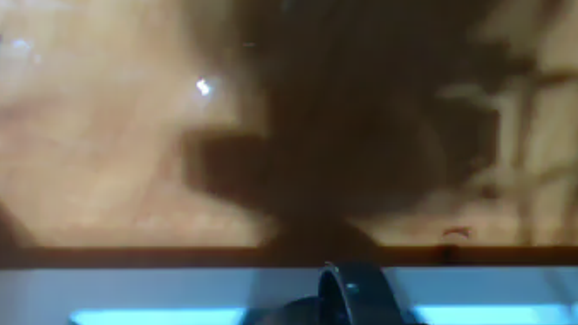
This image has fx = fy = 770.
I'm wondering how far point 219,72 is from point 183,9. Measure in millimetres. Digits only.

31

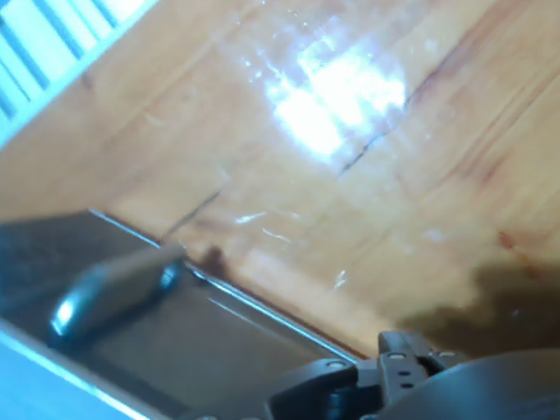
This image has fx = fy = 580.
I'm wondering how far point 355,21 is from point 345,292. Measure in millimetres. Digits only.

237

